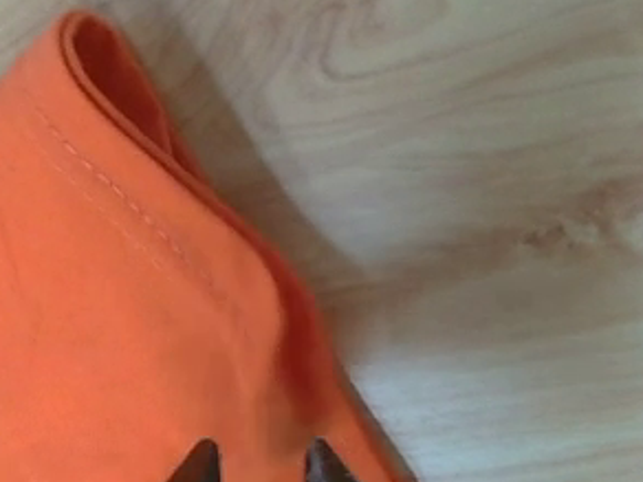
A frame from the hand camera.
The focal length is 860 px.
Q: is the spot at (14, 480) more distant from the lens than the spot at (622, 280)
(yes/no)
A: yes
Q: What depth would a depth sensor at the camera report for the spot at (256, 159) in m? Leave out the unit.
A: 0.167
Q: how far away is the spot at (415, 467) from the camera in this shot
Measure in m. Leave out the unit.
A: 0.172
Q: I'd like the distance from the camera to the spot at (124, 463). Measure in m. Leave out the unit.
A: 0.191
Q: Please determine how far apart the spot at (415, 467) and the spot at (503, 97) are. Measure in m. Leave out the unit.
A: 0.075
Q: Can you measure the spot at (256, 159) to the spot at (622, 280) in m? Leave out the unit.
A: 0.070
